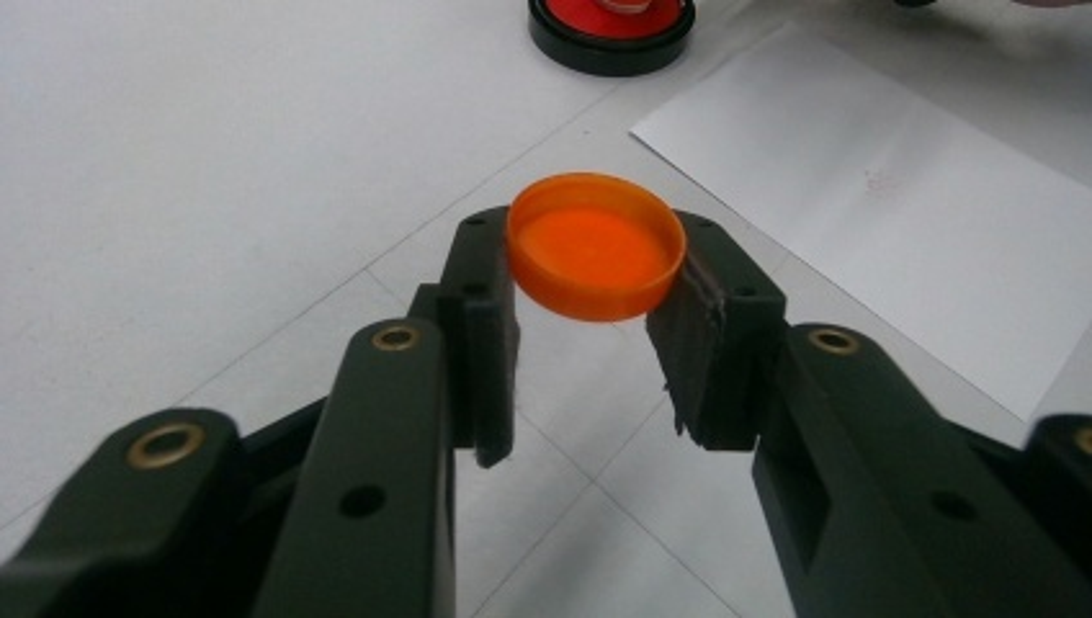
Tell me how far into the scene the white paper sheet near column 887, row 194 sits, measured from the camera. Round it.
Approximately 20 cm.

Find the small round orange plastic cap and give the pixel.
column 593, row 251

